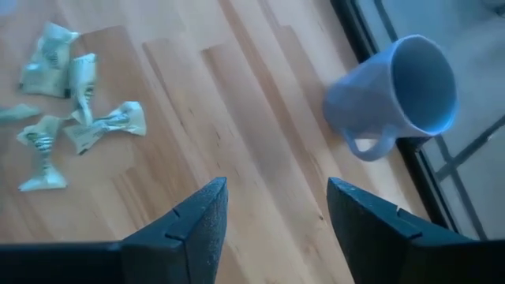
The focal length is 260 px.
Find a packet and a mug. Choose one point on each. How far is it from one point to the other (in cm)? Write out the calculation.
Packet: at (125, 119), depth ~ 20.5 cm
Mug: at (391, 101), depth ~ 20.2 cm
Difference across the image ~ 21.4 cm
Depth difference = 20.5 - 20.2 = 0.3 cm
Distance = sqrt(difference across the image**2 + depth difference**2) = sqrt(21.4**2 + 0.3**2) = 21.4 cm
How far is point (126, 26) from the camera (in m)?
0.225
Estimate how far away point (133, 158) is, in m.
0.215
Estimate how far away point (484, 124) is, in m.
1.919
